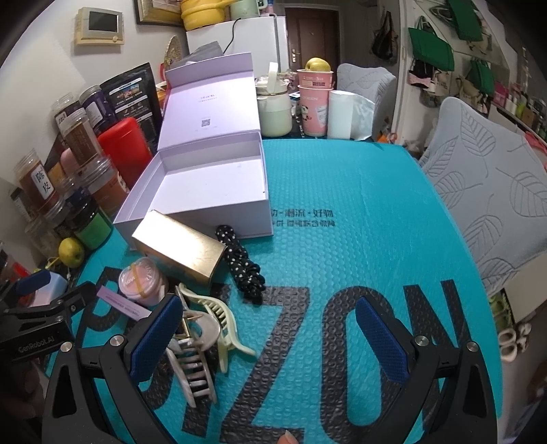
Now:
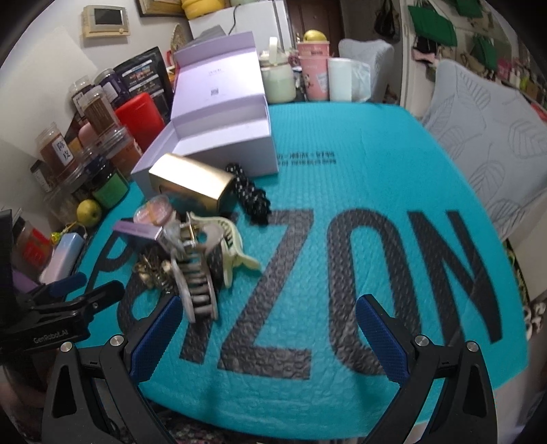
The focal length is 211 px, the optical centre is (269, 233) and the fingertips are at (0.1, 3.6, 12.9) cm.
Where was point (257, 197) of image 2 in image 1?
[252, 277]
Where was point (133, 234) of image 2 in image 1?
[121, 311]
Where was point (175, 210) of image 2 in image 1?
[163, 275]
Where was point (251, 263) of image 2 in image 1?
[246, 352]
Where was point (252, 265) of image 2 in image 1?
[248, 352]
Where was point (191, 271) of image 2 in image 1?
[186, 356]
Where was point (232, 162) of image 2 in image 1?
[223, 224]
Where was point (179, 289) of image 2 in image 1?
[178, 378]
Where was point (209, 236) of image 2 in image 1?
[204, 331]
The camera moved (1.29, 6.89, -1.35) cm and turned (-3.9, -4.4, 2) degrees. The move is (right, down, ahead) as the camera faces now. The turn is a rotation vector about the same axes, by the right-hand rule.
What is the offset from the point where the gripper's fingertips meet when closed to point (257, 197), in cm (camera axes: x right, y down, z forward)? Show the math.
Match in image 1: (252, 277)
Lens distortion: small
Without the rotation = (252, 277) rotated by (3.9, 4.4, -2) degrees = (270, 262)
Shift in y = 262 - 197 = 65 px
Pixels from centre = 262 - 233 = 29 px
Depth = (focal length * move down - pixels from centre * move ahead) / shift = (211 * 6.89 - 29 * (-1.35)) / 65 = (1453.79 - (-39.15)) / 65 = 1492.94 / 65 = 23.0 cm
Right of the camera = (x - centre x) * depth / focal length = (257 - 269) * 23.0 / 211 = -1.3 cm
Down from the camera = (y - centre y) * depth / focal length = (197 - 233) * 23.0 / 211 = -3.9 cm
From the fingertips = (right, down, depth) - fingertips = (-1.3, -3.9, 23.0) - (0.1, 3.6, 12.9) = (-1.4, -7.5, 10.1) cm
Is that point where the fingertips would close? no
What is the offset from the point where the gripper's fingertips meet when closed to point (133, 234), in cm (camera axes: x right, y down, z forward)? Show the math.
Match in image 1: (121, 311)
Lens distortion: too large to triangulate
Depth ~ 18.8 cm
Right of the camera ~ -14.2 cm
Down from the camera ~ 0.1 cm
From the fingertips = (right, down, depth) - fingertips = (-14.2, 0.1, 18.8) - (0.1, 3.6, 12.9) = (-14.3, -3.5, 5.9) cm
Is that point where the fingertips would close? no
